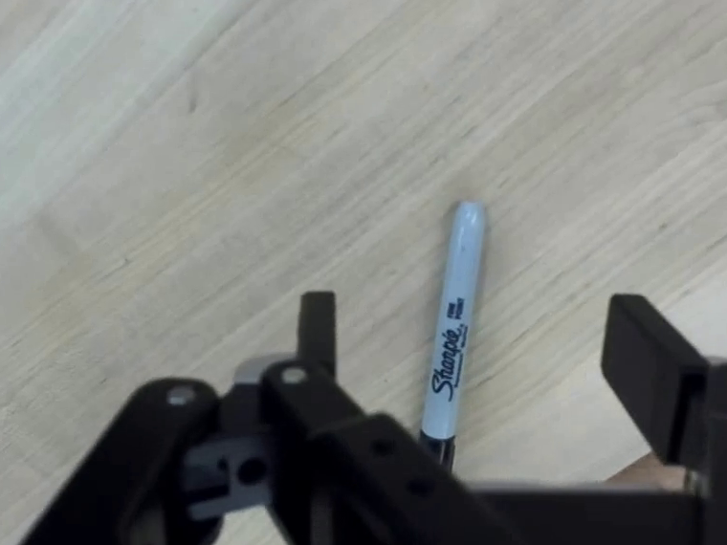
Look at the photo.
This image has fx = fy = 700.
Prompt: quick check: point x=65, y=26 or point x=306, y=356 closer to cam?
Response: point x=306, y=356

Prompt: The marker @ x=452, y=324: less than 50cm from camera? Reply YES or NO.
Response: YES

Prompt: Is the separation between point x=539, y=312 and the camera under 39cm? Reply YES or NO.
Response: YES

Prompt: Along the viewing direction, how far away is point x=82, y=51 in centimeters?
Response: 23.7cm

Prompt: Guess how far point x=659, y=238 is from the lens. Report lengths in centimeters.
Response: 24.1cm

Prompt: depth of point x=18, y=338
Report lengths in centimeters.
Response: 27.0cm

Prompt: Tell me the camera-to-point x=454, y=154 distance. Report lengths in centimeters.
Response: 23.8cm

